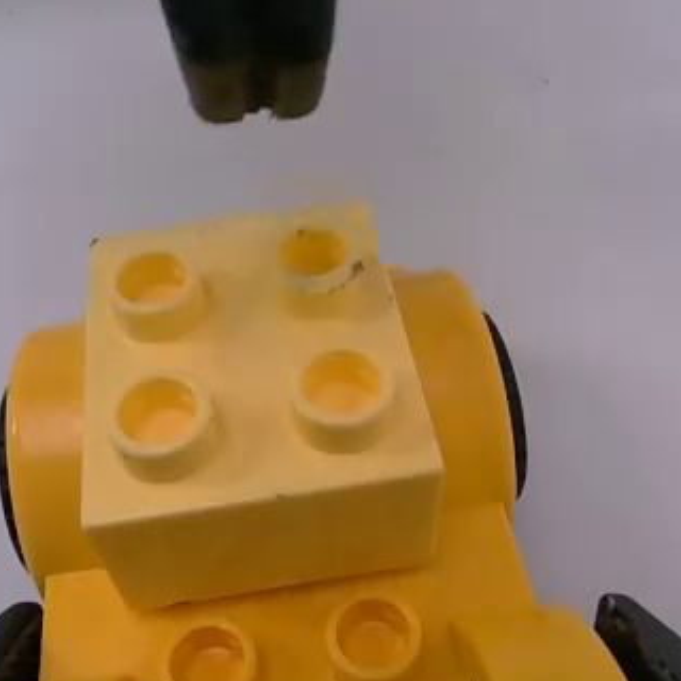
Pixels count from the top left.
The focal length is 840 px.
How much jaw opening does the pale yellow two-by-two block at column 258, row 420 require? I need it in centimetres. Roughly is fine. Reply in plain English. The width across the pale yellow two-by-two block at column 258, row 420 works out to 3 centimetres.
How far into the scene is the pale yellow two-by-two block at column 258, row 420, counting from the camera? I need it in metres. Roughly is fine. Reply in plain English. Seen from the camera, the pale yellow two-by-two block at column 258, row 420 lies at a depth of 0.08 metres.
